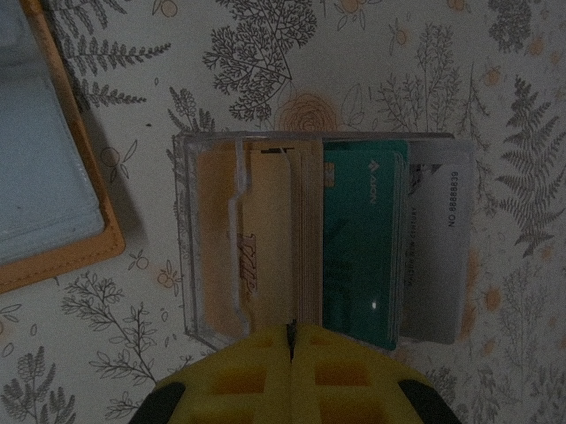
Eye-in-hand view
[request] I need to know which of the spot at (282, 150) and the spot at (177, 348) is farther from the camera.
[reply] spot at (177, 348)
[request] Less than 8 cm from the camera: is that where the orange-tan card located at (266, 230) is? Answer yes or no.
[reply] No
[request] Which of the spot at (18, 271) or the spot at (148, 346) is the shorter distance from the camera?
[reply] spot at (18, 271)
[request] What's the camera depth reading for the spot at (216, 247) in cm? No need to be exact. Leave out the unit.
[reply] 16
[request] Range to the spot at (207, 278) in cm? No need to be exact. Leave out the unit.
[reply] 17
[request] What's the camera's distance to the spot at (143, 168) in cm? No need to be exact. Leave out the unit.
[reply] 16
